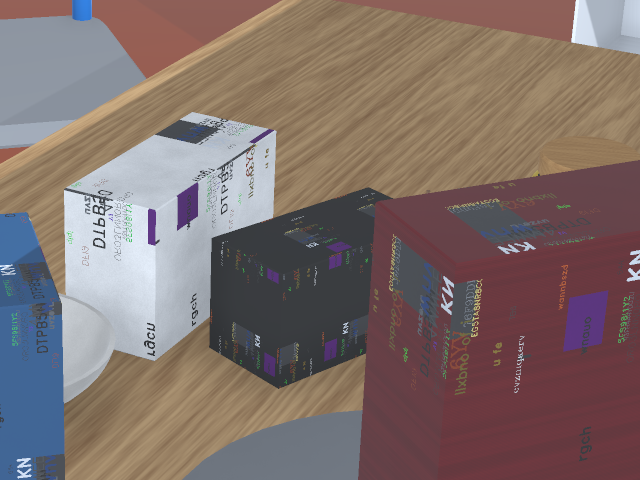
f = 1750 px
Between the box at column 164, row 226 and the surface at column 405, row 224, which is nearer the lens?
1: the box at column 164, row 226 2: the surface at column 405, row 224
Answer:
2
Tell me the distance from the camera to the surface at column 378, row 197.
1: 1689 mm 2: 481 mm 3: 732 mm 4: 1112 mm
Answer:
4
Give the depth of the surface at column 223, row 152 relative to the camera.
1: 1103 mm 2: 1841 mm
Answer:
1
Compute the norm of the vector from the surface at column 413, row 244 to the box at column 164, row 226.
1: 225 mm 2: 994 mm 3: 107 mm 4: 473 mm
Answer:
4
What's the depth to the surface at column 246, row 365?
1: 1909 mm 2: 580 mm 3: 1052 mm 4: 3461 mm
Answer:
3
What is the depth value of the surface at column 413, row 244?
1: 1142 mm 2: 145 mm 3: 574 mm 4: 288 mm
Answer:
3
